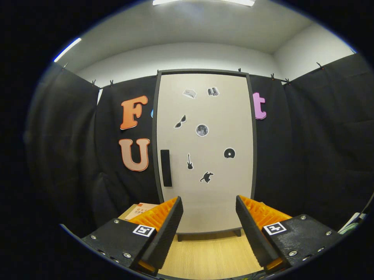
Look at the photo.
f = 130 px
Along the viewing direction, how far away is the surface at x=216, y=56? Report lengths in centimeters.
The surface at x=216, y=56 sits about 106 cm away.
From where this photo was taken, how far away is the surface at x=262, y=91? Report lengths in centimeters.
Looks like 97 cm.
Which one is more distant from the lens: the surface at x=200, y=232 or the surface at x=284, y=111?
I think the surface at x=284, y=111.
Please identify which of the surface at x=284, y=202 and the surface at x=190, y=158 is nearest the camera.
I'd say the surface at x=190, y=158.
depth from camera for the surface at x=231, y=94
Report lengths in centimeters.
The camera is 44 cm from the surface at x=231, y=94.
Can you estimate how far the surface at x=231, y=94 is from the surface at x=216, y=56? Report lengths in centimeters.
roughly 105 cm
